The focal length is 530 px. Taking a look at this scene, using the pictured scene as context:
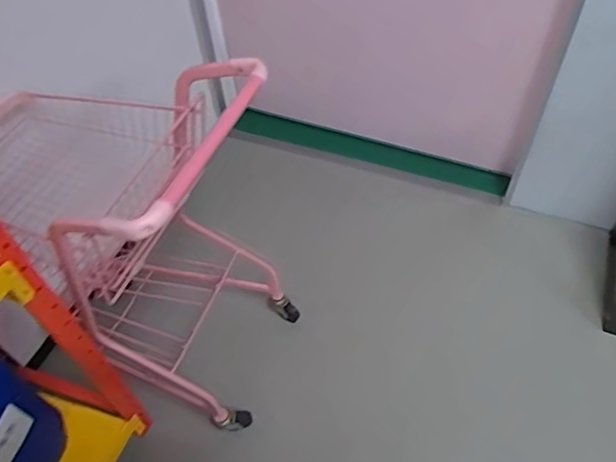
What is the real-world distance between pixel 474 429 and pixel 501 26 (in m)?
1.428

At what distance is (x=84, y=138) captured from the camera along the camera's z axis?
1304mm

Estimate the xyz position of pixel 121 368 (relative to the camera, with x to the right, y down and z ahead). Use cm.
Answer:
(-47.5, 35.4, 142.2)

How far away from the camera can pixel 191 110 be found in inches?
44.08

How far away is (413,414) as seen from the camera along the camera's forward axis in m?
1.729

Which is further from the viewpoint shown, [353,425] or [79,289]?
[353,425]

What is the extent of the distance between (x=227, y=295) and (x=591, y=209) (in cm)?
130.3

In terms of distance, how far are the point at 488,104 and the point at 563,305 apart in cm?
82.7

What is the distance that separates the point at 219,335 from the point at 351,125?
3.423 ft

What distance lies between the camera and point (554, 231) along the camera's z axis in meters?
1.903

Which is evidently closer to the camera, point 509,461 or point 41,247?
point 41,247

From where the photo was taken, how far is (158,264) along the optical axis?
1.586 m

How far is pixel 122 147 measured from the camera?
130.6 centimetres

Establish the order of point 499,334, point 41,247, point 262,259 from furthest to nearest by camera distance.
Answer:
1. point 499,334
2. point 262,259
3. point 41,247

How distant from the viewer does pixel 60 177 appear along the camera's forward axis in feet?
4.303

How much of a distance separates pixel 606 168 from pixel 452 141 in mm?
625

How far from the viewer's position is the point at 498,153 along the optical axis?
205.0 centimetres

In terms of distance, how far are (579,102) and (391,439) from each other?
1227 millimetres

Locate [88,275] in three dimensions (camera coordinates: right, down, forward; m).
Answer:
(-0.411, 0.085, 1.049)

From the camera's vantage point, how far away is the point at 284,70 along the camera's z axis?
2138 millimetres

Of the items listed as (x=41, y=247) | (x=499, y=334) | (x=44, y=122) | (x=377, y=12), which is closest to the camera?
(x=41, y=247)

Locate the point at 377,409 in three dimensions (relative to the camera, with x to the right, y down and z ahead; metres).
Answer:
(0.234, 0.595, 1.751)

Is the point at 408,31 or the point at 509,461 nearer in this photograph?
the point at 509,461
